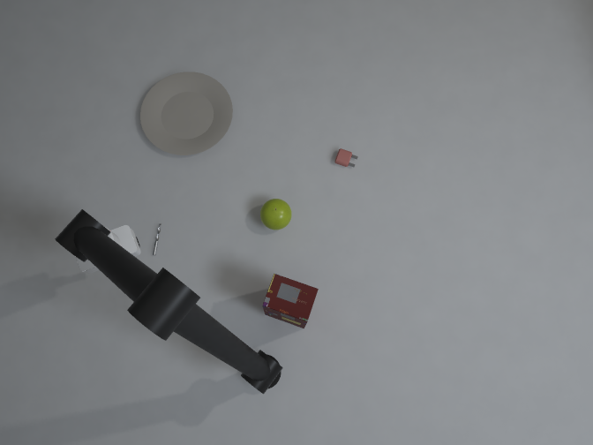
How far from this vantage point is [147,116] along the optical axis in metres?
1.235

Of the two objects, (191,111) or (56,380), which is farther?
(191,111)

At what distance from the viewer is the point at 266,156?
1.227m

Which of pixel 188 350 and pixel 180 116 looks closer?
pixel 188 350

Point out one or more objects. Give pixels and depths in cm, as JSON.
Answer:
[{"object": "charger", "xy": [344, 158], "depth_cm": 120.9}, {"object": "box", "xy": [289, 300], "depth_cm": 97.2}, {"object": "plate", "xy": [186, 113], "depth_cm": 125.0}]

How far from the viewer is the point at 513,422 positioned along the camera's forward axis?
1076 mm

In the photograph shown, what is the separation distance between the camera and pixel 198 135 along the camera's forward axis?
4.048ft

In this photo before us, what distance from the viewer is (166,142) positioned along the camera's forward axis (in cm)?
121.8

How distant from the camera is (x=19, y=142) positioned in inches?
48.04

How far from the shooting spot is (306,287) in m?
0.980

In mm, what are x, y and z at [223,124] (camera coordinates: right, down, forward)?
(-177, -239, 1234)

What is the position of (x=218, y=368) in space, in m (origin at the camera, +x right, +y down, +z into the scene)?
(-0.167, 0.312, 1.087)

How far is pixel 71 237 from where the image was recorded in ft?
2.342

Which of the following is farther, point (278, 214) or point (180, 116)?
point (180, 116)

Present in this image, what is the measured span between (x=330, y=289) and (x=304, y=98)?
47.8 cm

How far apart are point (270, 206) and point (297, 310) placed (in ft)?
0.864

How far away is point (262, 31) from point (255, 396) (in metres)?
0.899

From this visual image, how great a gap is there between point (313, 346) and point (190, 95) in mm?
675
